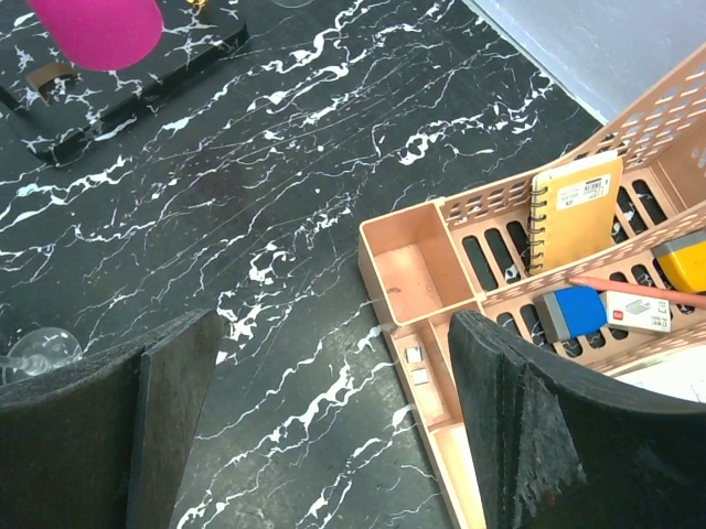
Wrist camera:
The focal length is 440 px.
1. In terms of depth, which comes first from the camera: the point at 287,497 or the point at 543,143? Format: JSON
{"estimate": "point at 287,497"}
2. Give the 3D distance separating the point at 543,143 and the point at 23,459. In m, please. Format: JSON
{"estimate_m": 0.491}
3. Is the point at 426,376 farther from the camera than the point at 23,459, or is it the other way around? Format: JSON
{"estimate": "point at 426,376"}
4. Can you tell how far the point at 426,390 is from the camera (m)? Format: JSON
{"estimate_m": 0.367}
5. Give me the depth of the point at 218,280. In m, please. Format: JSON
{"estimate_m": 0.407}
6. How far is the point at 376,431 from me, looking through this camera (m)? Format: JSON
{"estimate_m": 0.369}
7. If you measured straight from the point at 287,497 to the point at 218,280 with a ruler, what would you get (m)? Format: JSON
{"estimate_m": 0.198}
